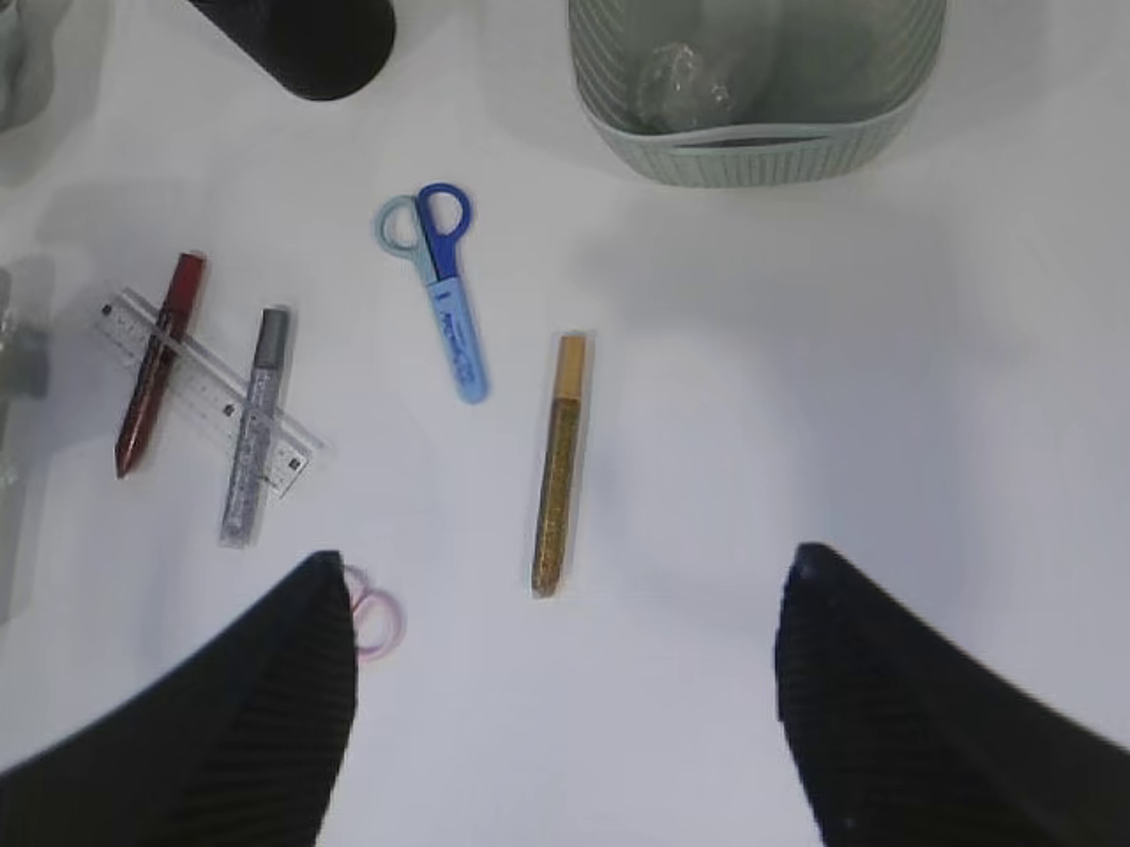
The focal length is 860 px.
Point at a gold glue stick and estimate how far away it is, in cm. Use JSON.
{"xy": [551, 542], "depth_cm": 42.6}
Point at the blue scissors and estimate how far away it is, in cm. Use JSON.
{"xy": [433, 256], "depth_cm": 47.1}
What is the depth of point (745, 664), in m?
0.408
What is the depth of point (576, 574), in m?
0.432
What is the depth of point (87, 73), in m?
0.544
